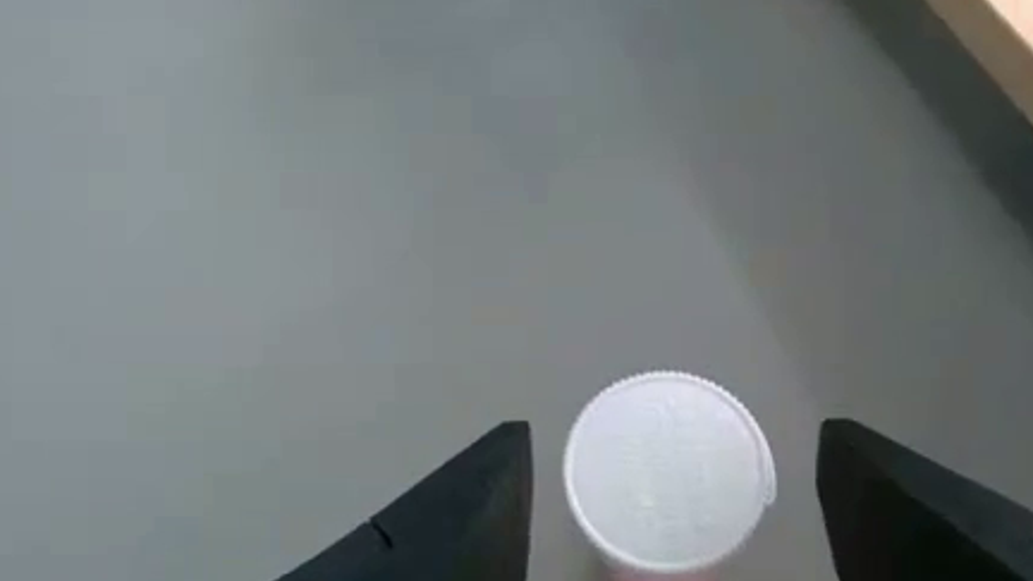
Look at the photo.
Give me the width of the pink bottle, please. A rough figure will do.
Around 3 centimeters, I'd say.
What's the distance to the pink bottle from the camera position? A rough figure will do.
It's roughly 10 centimeters from the lens.
